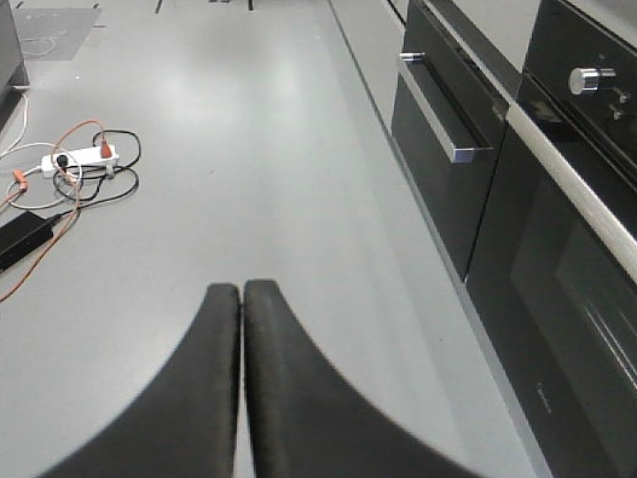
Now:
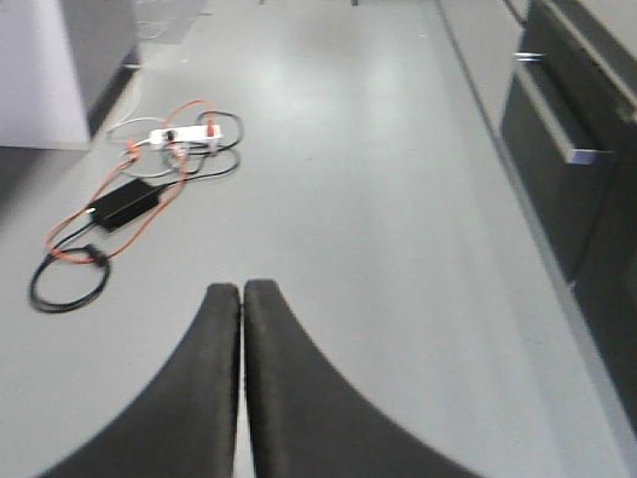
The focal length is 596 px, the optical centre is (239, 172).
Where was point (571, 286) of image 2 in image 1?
[465, 283]
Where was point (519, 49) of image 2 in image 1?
[402, 49]
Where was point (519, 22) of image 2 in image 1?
[401, 22]
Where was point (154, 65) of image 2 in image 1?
[44, 85]
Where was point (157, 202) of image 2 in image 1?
[50, 236]
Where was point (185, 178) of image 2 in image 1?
[80, 205]
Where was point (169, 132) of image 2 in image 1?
[62, 157]
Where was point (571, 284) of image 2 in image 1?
[465, 281]
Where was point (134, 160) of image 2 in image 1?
[24, 191]
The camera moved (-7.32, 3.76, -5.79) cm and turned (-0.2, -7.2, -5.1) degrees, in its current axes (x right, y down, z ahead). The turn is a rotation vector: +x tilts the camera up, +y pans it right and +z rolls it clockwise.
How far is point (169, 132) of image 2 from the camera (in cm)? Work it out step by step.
Same point in image 1: (62, 157)
Lens distortion: small
With the camera's turn undone = (62, 157) rotated by (0.2, 7.2, 5.1) degrees = (143, 143)
Shift in x = 143 - 169 = -26 px
Pixels from centre = 143 - 239 = -96 px
Depth = (focal length · move right - pixels from centre · move ahead) / shift = (596 · (-7.32) - (-96) · (-5.79)) / (-26) = (-4362.72 - 555.84) / (-26) = -4918.56 / (-26) = 189.2 cm
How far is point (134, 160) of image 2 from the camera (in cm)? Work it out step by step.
Same point in image 1: (24, 191)
Lens distortion: small
With the camera's turn undone = (24, 191) rotated by (0.2, 7.2, 5.1) degrees = (105, 173)
Shift in x = 105 - 134 = -29 px
Pixels from centre = 105 - 239 = -134 px
Depth = (focal length · move right - pixels from centre · move ahead) / shift = (596 · (-7.32) - (-134) · (-5.79)) / (-29) = (-4362.72 - 775.86) / (-29) = -5138.58 / (-29) = 177.2 cm
